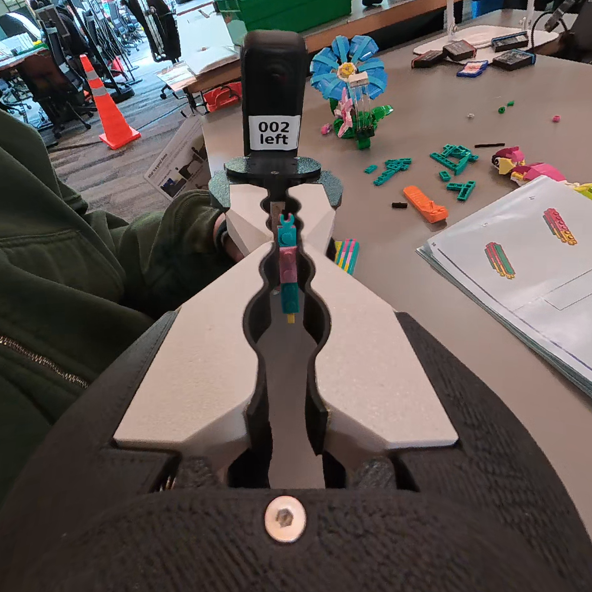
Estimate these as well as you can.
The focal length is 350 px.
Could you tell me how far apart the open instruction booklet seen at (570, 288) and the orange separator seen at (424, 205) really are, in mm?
I get 152 millimeters.
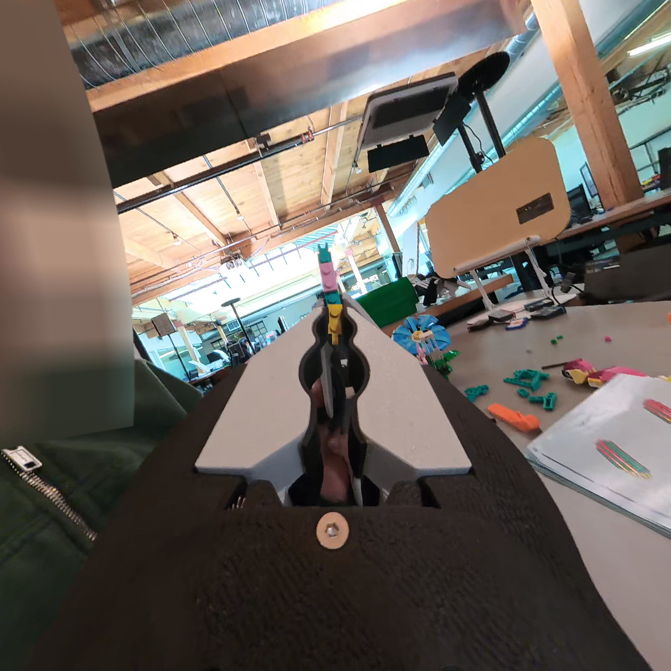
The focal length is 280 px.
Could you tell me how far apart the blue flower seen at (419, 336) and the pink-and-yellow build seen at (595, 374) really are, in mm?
I get 226 millimeters.
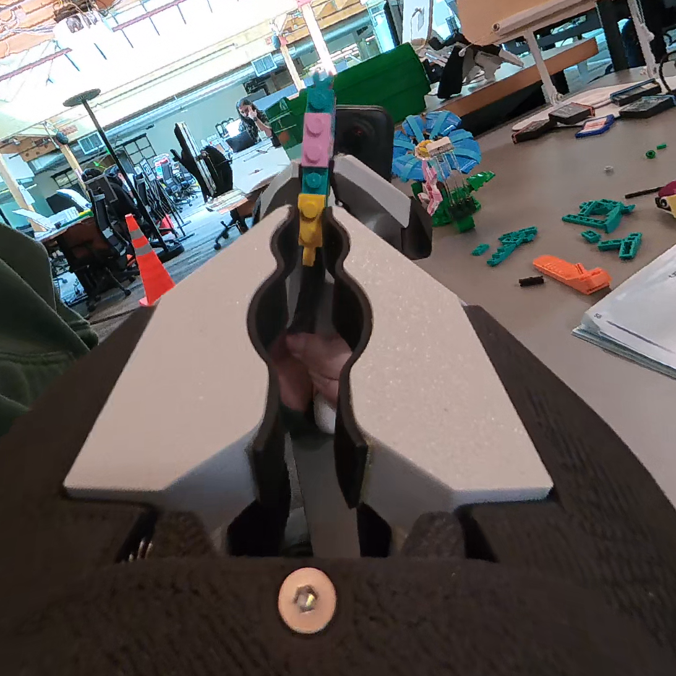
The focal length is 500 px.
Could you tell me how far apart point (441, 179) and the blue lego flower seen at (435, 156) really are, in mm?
I get 23 millimeters.
